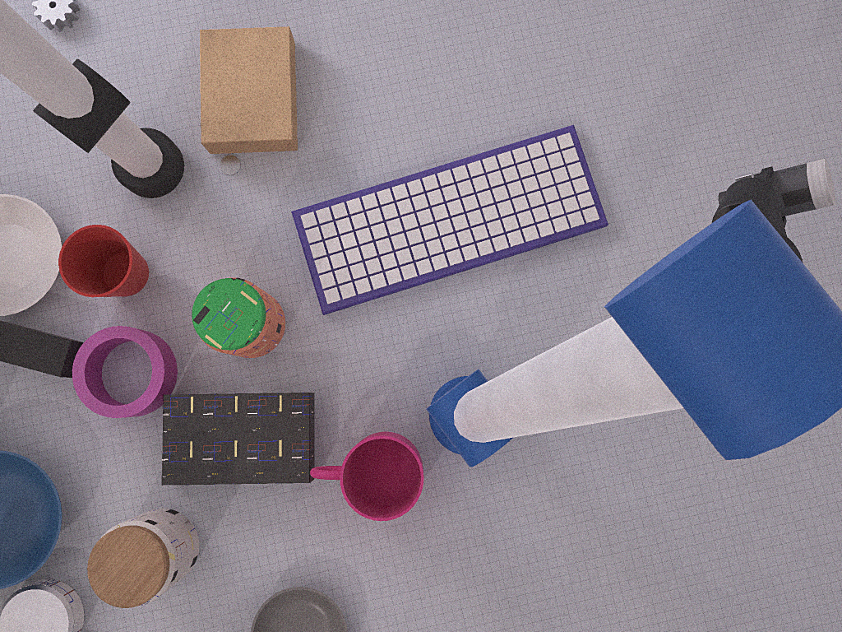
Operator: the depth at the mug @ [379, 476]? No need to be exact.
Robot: About 90cm
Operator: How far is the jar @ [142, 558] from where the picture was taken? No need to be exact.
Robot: About 78cm
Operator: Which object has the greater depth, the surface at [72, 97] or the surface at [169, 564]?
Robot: The surface at [169, 564]
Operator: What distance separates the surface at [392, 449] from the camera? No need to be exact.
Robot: About 90cm
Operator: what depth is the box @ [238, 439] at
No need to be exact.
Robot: About 87cm
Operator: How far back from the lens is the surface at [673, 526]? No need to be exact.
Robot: About 90cm
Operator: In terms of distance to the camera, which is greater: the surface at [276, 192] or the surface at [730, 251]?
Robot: The surface at [276, 192]
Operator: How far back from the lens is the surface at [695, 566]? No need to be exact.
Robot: About 89cm
